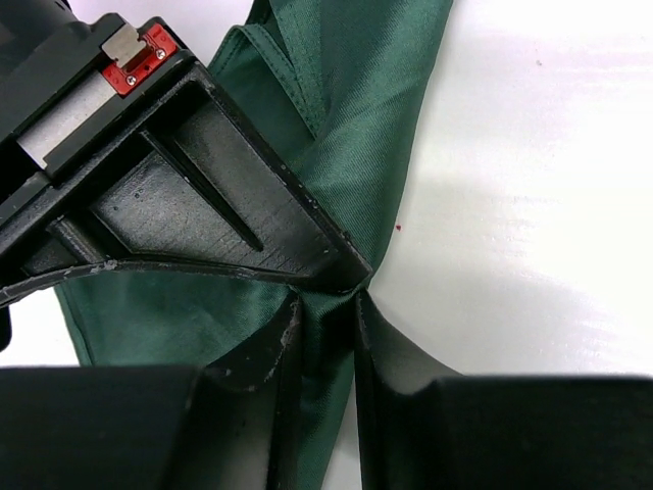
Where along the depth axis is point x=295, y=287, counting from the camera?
around 0.136 m
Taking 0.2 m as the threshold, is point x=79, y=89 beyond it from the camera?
no
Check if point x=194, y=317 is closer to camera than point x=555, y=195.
no
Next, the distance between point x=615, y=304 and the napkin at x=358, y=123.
around 0.100 m
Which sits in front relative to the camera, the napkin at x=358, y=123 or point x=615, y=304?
point x=615, y=304
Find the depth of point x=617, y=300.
around 0.117 m
